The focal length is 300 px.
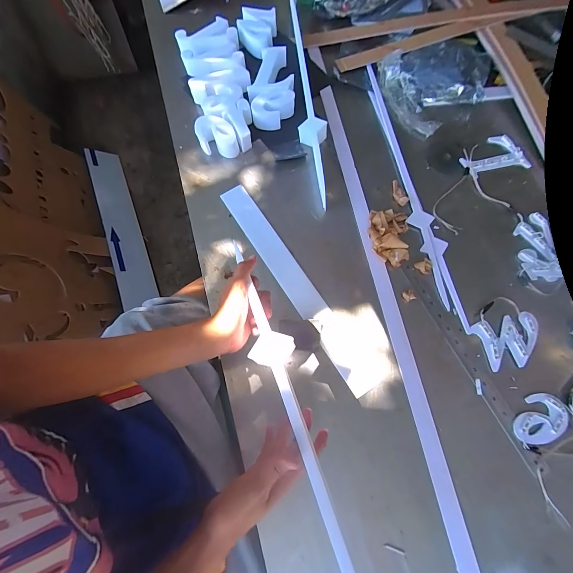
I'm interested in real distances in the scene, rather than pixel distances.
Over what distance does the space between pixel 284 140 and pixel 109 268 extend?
3.423 ft

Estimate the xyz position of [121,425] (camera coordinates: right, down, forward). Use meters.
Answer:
(-0.218, 0.184, 0.397)

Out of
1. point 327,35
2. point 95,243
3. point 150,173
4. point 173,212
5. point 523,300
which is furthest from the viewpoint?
point 150,173

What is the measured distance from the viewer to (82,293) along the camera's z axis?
1.170 meters

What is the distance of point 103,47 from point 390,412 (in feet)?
7.022

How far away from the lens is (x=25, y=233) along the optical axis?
3.427ft

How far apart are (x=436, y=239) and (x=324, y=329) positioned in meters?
0.281

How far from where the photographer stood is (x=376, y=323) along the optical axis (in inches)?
20.16

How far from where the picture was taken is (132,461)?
386mm

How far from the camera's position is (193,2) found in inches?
30.25

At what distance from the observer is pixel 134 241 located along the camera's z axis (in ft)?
4.563

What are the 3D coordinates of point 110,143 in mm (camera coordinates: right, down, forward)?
(-1004, -815, 1716)

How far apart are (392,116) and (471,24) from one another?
293 millimetres

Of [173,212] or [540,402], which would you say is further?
[173,212]

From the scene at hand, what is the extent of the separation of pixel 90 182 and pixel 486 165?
1588mm

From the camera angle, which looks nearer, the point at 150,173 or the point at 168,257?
the point at 168,257

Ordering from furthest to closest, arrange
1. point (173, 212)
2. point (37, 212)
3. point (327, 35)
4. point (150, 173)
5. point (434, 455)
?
1. point (150, 173)
2. point (173, 212)
3. point (37, 212)
4. point (327, 35)
5. point (434, 455)

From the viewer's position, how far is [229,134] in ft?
1.987

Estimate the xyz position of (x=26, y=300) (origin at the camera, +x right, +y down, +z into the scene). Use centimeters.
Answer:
(-80.5, 4.5, 93.1)

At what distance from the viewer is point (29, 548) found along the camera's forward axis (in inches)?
8.14

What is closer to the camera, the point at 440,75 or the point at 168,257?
the point at 440,75

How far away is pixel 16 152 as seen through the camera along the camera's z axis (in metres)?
1.221

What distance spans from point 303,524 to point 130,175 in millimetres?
1825
